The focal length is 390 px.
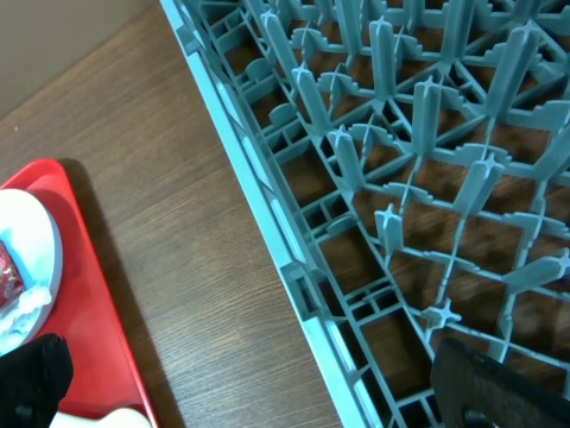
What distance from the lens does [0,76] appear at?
0.412 m

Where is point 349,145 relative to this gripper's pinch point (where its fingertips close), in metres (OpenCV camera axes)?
(0.046, -0.074, 0.130)

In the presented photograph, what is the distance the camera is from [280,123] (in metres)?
0.317

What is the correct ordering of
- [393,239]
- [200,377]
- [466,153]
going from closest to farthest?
1. [393,239]
2. [466,153]
3. [200,377]

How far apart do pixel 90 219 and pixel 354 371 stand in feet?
0.980

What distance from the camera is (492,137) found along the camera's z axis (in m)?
0.277

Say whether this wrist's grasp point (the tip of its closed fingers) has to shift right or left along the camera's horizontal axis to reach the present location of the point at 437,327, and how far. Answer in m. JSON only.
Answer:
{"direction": "right", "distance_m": 0.100}

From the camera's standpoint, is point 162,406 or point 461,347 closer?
point 461,347

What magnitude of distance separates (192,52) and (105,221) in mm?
199

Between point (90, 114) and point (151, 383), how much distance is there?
0.960 ft

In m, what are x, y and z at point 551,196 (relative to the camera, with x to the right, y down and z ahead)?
(0.172, -0.011, 0.265)

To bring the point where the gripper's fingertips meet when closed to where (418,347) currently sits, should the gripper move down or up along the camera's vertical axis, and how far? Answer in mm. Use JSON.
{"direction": "down", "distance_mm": 53}

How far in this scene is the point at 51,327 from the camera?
349mm

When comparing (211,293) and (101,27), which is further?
(101,27)

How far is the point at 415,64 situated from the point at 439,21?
38 millimetres

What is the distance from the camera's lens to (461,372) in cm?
8.6

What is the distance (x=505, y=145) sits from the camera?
27.8cm

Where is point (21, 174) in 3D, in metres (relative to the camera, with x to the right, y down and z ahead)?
(-0.292, -0.044, 0.399)

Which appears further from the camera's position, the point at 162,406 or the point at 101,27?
the point at 101,27

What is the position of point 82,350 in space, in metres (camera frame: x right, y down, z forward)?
(-0.184, 0.124, 0.333)

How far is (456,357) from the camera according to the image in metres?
0.088

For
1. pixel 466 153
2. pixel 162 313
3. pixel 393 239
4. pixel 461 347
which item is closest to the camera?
pixel 461 347

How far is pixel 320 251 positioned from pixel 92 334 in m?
0.222

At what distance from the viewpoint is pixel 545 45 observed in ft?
0.913

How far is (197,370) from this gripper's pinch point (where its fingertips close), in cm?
23.3

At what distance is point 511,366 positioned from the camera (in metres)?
0.245

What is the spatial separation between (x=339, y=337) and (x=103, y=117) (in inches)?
13.70
